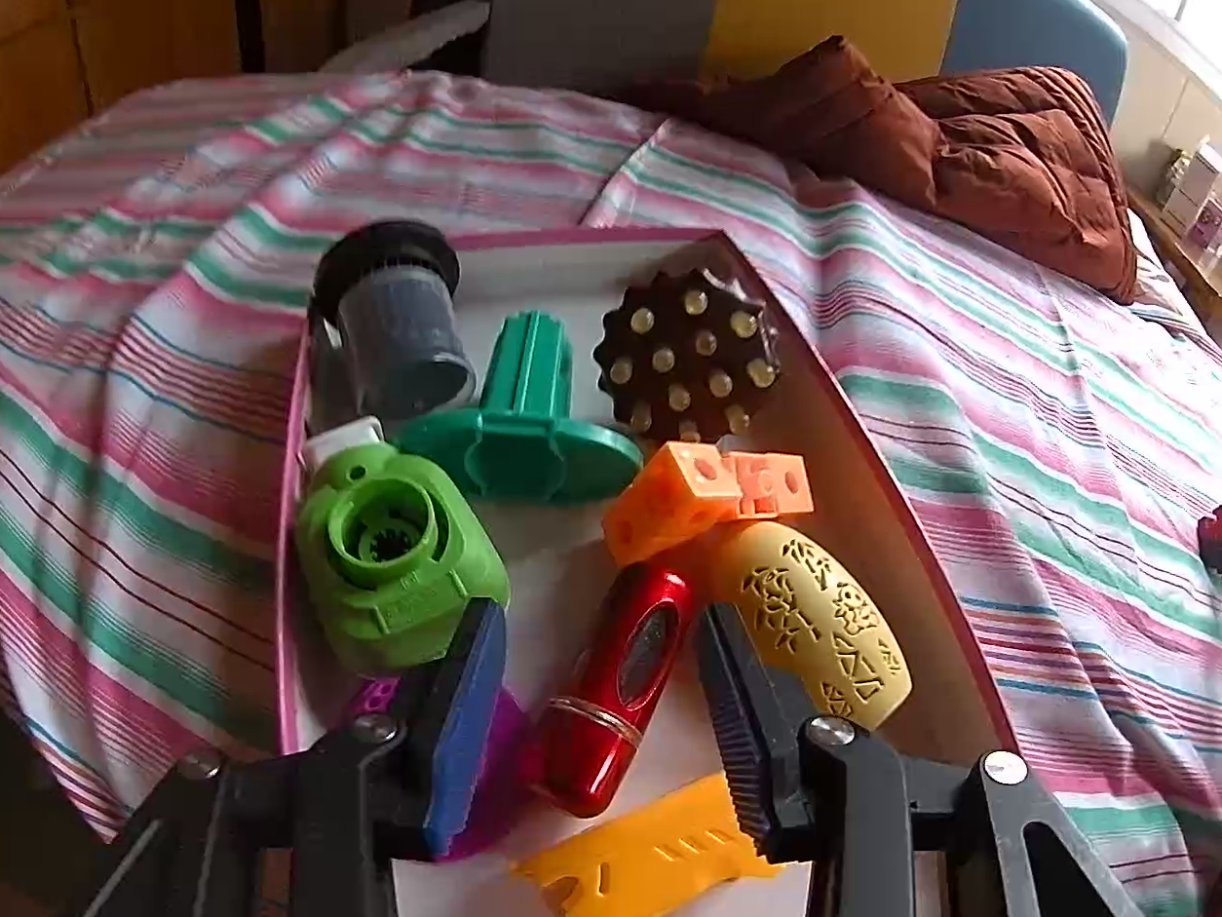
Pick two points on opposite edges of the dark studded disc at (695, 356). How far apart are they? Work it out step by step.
True size ≈ 6.2 cm
Endpoints: (596, 363), (778, 352)
Size in pixels = sqrt((778 - 596)^2 + (363 - 352)^2) = 182 px
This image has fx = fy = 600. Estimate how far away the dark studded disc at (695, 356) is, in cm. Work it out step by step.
Depth = focal length * true size / size in pixels = 600 * 6.2 / 182 = 20.4 cm
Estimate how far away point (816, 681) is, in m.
0.145
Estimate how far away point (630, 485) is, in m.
0.175
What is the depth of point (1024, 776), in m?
0.059
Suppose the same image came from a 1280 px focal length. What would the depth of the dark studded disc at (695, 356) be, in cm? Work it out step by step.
Depth = focal length * true size / size in pixels = 1280 * 6.2 / 182 = 43.6 cm
